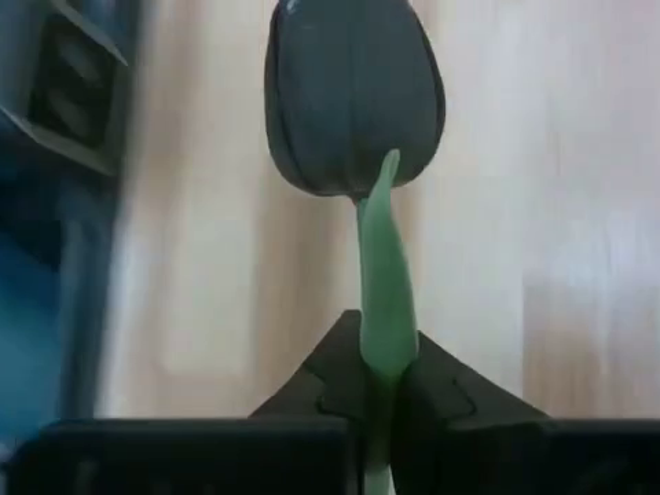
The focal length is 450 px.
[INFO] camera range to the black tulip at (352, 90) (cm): 8.4
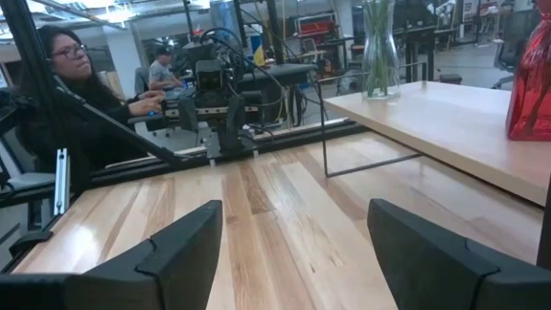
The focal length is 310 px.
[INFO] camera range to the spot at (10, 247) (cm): 50.1
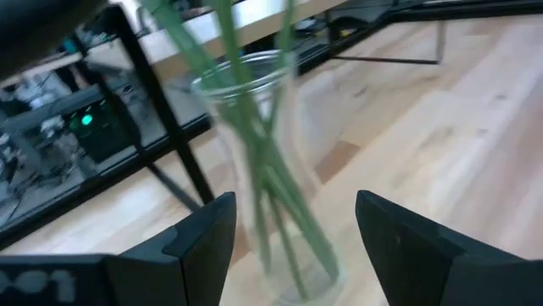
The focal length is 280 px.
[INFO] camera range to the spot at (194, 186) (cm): 19.4
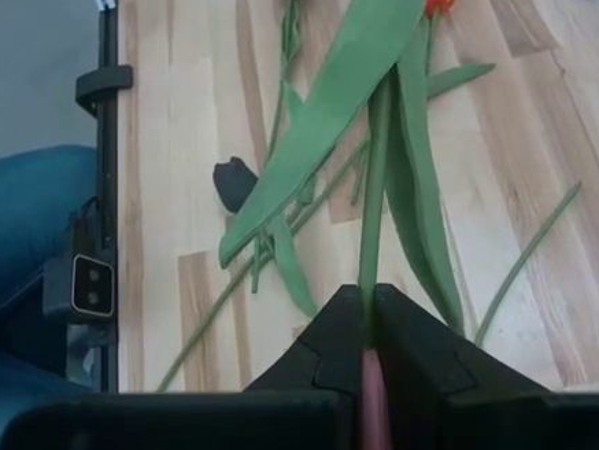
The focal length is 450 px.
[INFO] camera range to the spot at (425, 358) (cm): 6.7
